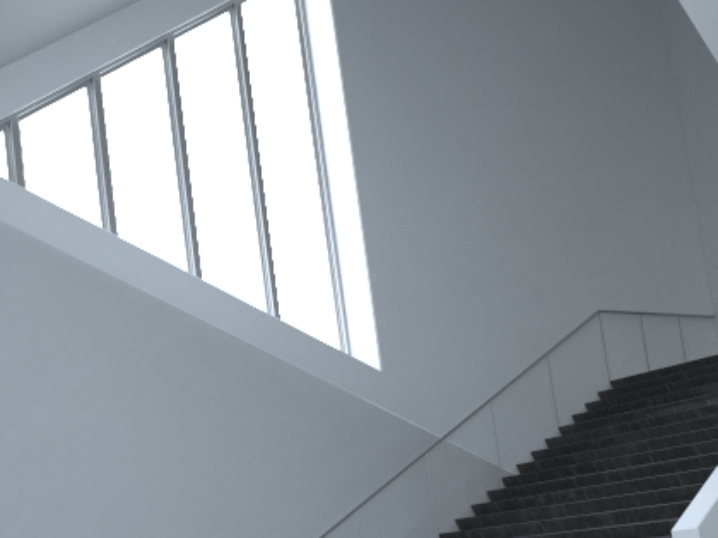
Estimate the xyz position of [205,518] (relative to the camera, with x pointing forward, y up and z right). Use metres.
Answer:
(17.25, -2.87, -1.75)

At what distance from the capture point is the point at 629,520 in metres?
17.1

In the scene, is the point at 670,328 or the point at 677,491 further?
the point at 670,328

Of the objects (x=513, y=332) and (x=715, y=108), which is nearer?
(x=513, y=332)

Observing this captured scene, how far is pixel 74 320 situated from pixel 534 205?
9103 millimetres

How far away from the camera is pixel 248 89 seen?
2015cm

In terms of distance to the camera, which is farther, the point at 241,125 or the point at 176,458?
the point at 241,125

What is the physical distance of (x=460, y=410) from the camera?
21053 millimetres

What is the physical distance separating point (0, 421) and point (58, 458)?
0.82 m

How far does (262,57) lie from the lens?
2065cm

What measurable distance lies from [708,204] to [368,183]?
823cm

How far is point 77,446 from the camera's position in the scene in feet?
53.0

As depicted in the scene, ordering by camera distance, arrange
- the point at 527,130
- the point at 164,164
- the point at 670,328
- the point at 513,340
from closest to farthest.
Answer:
the point at 164,164 → the point at 513,340 → the point at 527,130 → the point at 670,328

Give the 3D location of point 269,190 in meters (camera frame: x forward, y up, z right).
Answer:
(20.16, 1.04, -1.19)

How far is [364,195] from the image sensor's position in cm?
2060

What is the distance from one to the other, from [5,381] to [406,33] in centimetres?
898

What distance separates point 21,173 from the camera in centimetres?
1705

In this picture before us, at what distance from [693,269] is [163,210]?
36.5 feet

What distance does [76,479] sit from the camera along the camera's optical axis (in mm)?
16028

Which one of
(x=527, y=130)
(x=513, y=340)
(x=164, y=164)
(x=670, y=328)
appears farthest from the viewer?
(x=670, y=328)

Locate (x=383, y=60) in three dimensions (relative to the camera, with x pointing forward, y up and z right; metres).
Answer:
(21.55, 2.91, 0.32)

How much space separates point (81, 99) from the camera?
1811 centimetres

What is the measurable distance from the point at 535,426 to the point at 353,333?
3471 mm
